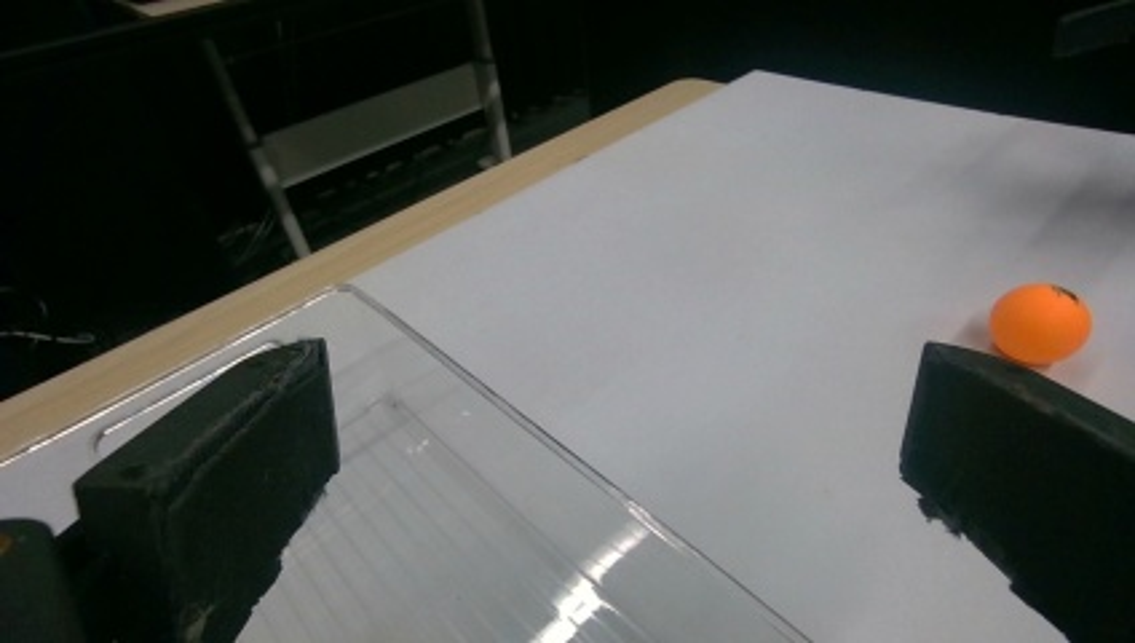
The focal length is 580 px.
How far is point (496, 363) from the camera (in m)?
0.342
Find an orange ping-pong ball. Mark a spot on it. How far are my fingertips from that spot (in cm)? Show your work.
Where the fingertips would meet: at (617, 360), depth ≈ 11.4 cm
Orange ping-pong ball: at (1037, 317), depth ≈ 27.8 cm
Forward = object depth − fingertip depth = 27.8 − 11.4 = 16.4 cm
Right of the fingertips ≈ 21.7 cm
Down from the fingertips ≈ -1.0 cm
Straight-line distance = √(forward² + right² + down²) = √(16.4² + 21.7² + (-1.0)²) = 27.2 cm
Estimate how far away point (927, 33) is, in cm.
73.2
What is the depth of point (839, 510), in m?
0.251
